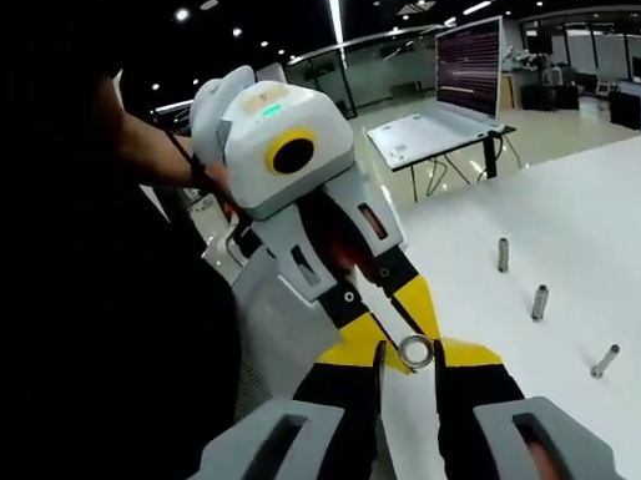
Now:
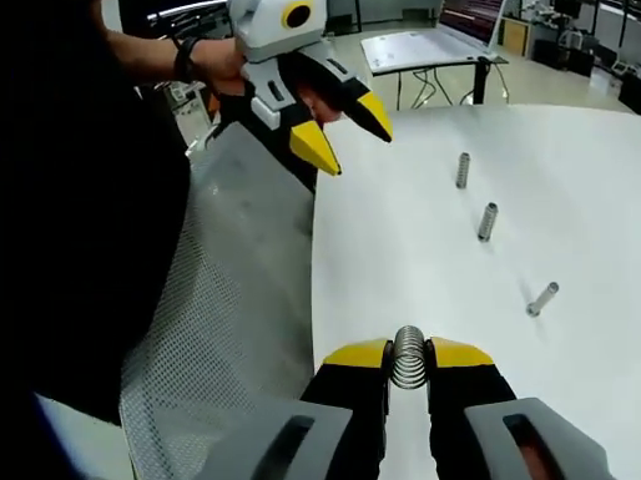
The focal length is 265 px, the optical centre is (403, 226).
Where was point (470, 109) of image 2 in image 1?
[488, 184]
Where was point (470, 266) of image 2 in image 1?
[531, 348]
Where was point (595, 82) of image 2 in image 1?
[585, 112]
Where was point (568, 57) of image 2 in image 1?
[554, 96]
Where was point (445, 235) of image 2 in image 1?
[501, 323]
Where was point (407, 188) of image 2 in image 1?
[451, 283]
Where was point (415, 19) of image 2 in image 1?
[405, 94]
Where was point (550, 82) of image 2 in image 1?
[545, 127]
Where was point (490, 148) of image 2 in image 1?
[521, 223]
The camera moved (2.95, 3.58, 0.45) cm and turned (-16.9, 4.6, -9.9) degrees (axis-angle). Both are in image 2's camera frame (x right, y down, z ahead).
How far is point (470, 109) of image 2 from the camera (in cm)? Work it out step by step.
In image 1: (488, 184)
Lens distortion: too large to triangulate
Depth: about 57.9 cm
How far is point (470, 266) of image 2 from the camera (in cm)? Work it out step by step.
In image 1: (531, 348)
Lens distortion: too large to triangulate
Depth: about 30.4 cm
